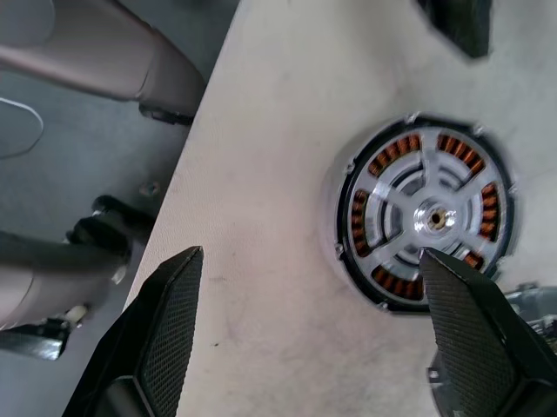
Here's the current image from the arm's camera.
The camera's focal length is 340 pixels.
1. Compared with the surface at (110,121), is the surface at (159,271) farther from the camera? Write 1 for yes and 0 for no.
0
2. The surface at (280,342) is how far from the camera in metres? Roughly is fine.
0.17
3. How far away does the surface at (261,354) sit from the point where this was shot in metres? Roughly is fine.
0.17
4. Depth to the surface at (184,377), please. (in metres) Roughly is fine.
0.08
5. I'd like the distance from the camera to the surface at (533,72). (in metres) Roughly is fine.
0.19
